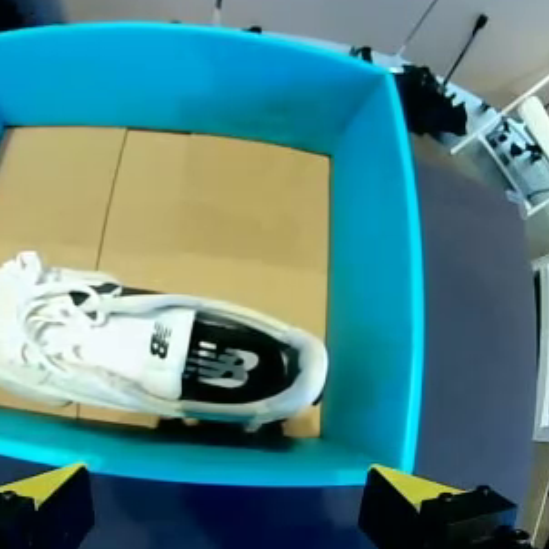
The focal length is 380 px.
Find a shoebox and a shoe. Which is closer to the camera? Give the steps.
Shoebox: at (209, 86), depth ≈ 27.8 cm
Shoe: at (55, 335), depth ≈ 22.5 cm
Depths: 22.5 < 27.8
Closer: shoe
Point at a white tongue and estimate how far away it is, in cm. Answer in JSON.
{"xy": [137, 348], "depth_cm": 21.7}
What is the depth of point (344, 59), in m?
0.23
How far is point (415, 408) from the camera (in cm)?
19.9
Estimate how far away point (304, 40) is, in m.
1.26
